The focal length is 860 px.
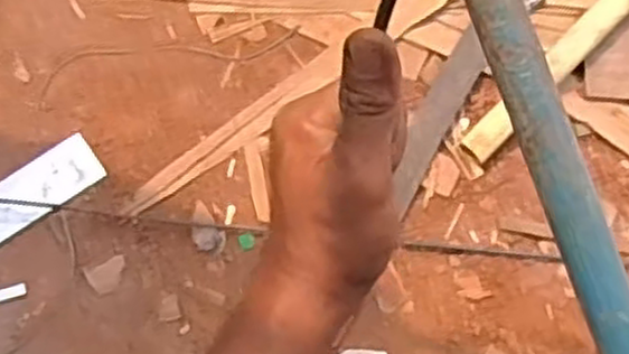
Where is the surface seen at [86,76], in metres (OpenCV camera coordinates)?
(-0.408, -0.179, 1.522)

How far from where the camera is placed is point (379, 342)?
1403mm

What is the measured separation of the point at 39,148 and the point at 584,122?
0.970m

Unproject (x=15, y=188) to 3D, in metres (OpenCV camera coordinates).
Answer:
(-0.513, 0.020, 1.457)

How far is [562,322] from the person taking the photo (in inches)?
56.74

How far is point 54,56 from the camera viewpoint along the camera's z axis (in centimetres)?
153.9

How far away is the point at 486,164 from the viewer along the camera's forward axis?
150.2 cm

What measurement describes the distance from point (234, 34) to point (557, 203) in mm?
1314

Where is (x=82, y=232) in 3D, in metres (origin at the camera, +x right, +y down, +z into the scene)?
(-0.386, 0.092, 1.417)

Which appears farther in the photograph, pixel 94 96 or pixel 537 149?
pixel 94 96

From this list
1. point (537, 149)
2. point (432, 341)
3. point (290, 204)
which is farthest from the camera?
point (432, 341)

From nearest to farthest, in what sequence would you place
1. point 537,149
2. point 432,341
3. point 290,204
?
point 537,149
point 290,204
point 432,341

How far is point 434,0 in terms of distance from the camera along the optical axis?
5.273 feet

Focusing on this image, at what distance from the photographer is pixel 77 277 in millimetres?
1399

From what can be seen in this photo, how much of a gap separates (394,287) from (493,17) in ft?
3.760

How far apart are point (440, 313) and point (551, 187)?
3.743 ft

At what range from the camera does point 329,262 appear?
1.304 feet

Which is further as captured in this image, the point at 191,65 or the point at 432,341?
the point at 191,65

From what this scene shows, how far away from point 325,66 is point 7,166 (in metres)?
0.589

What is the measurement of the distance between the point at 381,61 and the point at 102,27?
4.204 ft

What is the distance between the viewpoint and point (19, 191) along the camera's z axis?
1455mm

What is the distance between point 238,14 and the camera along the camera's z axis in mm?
1593

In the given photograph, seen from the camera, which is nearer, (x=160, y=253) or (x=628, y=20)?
(x=160, y=253)
